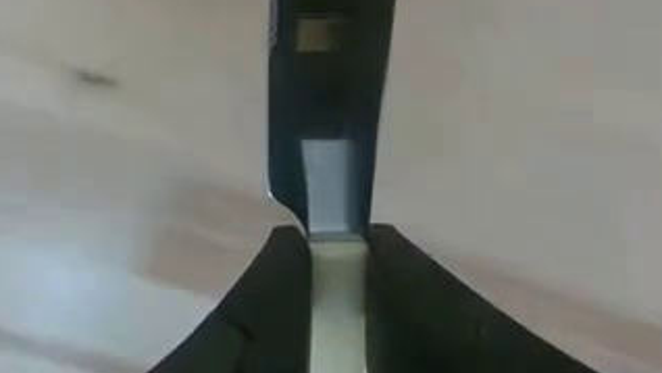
Q1. Tell me if the pale handle near (336, 303) is nearer to the camera than 20 cm. Yes or no?
A1. yes

Q2. Which is nearest the camera out of the point at (658, 163) and the point at (340, 134)? Answer in a sentence.
A2. It looks like the point at (340, 134) is nearer.

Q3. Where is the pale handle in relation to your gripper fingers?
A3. Between the two fingers.

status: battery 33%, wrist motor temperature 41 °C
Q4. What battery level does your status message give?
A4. 33%

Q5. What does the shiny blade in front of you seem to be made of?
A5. Metal, by the look of it.

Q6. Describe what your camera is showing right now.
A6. My two dark gripper fingers are holding the pale handle of a knife-like tool with a dark, shiny blade above a blurry, light-coloured surface.

Q7. In the actual world, the pale handle near (336, 303) is how far from the point at (223, 363)? A rough figure will do. Answer in a sentence.
A7. They're about 4 cm apart.

Q8. How far is it from the point at (273, 205) over to the point at (658, 163)? A rough figure will do. Tell me briefly.
A8. Approximately 10 cm.

